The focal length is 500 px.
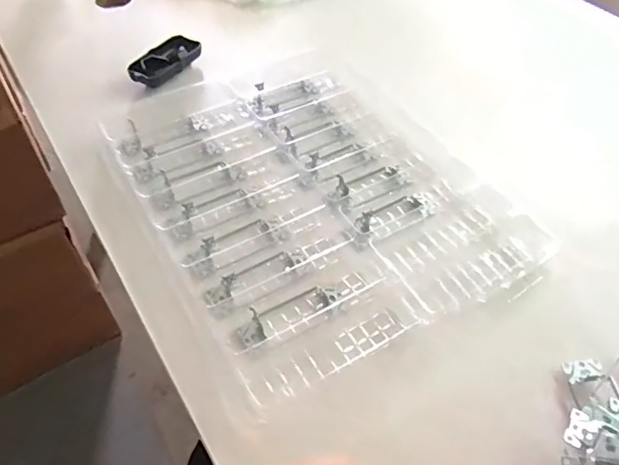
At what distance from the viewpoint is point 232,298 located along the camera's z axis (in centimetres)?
46.2

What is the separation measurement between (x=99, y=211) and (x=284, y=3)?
1.630 ft

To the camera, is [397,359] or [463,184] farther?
[463,184]

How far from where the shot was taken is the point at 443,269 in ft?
1.588

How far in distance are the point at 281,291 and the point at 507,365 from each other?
21.1 centimetres

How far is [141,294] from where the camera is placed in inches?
18.87

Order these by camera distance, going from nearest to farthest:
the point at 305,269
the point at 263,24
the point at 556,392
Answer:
the point at 556,392 → the point at 305,269 → the point at 263,24

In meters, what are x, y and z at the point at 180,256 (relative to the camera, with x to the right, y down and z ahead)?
(-0.128, 0.024, 0.494)

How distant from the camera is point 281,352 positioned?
431 millimetres

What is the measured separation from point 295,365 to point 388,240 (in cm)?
16.6

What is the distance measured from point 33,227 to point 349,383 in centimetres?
72.2

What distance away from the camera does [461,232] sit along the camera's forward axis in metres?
0.519

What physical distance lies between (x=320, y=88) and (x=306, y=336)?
37.5cm

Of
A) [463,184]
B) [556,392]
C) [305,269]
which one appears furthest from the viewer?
[463,184]

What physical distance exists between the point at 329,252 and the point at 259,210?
9.7 centimetres

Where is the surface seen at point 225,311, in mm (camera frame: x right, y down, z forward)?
(-78, 73, 457)

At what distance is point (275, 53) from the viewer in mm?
729

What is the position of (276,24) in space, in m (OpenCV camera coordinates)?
(-0.052, -0.329, 0.785)

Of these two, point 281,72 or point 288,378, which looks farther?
point 281,72

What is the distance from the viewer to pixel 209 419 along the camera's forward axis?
1.301 ft

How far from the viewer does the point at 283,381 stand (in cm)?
41.7

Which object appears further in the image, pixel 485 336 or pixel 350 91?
pixel 350 91

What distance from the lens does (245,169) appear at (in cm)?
57.1
